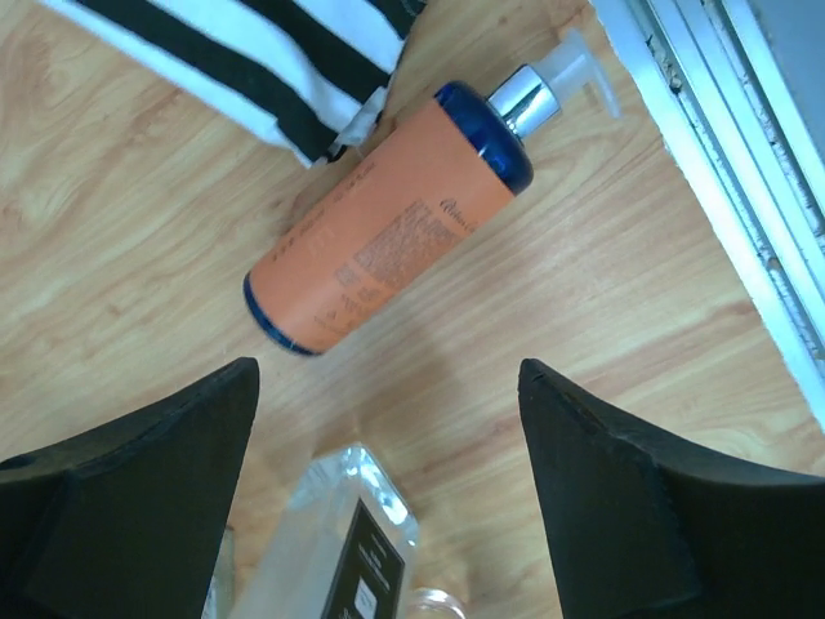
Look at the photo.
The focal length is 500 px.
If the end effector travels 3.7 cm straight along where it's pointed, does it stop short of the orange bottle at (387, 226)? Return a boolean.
true
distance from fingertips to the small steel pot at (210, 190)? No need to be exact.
no small steel pot visible
